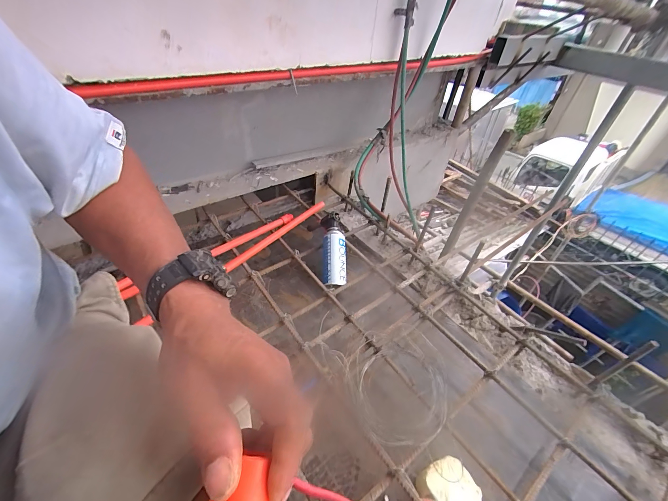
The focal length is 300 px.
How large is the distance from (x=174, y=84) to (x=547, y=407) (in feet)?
3.607

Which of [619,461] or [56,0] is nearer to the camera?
[56,0]

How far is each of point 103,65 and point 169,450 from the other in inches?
27.75

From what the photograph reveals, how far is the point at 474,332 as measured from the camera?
784mm

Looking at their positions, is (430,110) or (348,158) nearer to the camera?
(348,158)

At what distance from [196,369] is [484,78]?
5.480 ft

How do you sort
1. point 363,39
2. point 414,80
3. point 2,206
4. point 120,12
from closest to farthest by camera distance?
point 2,206 < point 120,12 < point 363,39 < point 414,80

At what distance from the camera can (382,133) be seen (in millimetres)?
1127

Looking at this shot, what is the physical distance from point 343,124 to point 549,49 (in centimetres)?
114.6

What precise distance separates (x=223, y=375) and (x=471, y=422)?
2.064 feet

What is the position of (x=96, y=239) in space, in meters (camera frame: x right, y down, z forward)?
(-0.222, -0.010, 0.279)

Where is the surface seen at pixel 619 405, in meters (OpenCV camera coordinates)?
(0.628, 0.341, 0.654)

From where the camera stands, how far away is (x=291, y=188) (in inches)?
45.50

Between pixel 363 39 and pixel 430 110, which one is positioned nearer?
pixel 363 39

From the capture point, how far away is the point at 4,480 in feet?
0.773

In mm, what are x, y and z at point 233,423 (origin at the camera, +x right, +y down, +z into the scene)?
(-61, 104, 179)

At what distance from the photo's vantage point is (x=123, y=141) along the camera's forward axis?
0.984 ft

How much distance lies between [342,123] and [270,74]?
462 millimetres

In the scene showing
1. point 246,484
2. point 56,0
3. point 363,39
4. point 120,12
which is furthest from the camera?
point 363,39

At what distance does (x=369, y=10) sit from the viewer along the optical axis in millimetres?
867

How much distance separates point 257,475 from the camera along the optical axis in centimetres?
17.1

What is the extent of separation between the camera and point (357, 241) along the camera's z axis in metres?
1.030

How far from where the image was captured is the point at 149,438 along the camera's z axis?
224 mm
